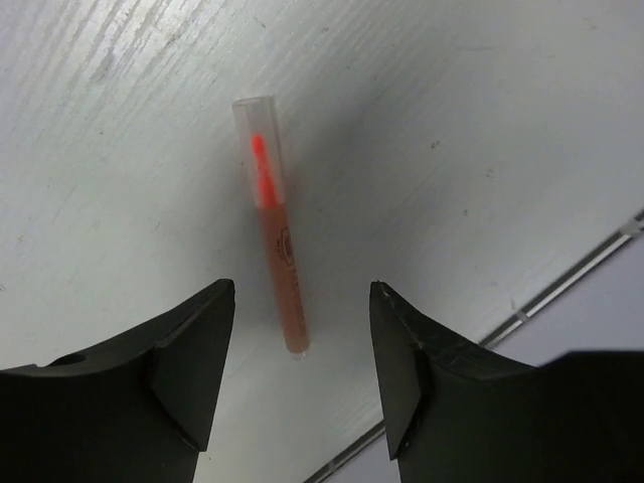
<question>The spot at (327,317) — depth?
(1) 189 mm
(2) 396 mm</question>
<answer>(1) 189 mm</answer>
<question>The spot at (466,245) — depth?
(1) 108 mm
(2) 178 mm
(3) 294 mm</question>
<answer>(2) 178 mm</answer>
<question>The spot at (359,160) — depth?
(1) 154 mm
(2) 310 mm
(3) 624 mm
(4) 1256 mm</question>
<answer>(1) 154 mm</answer>
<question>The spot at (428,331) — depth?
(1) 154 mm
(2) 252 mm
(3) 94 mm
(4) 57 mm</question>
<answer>(3) 94 mm</answer>
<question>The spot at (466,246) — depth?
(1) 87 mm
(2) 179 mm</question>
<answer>(2) 179 mm</answer>
